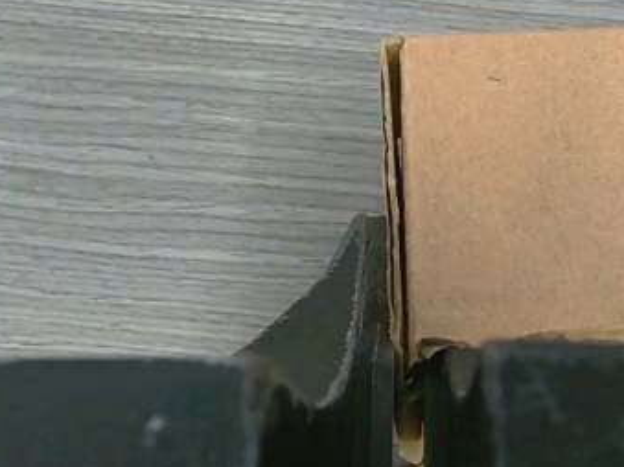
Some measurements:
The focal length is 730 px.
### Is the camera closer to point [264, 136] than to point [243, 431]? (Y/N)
N

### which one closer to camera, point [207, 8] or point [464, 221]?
point [464, 221]

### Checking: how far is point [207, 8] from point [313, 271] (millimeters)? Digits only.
81

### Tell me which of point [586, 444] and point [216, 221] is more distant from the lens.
point [216, 221]

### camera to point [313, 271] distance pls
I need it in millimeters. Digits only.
187

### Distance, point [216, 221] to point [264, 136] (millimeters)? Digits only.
25

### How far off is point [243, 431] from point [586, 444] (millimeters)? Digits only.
15

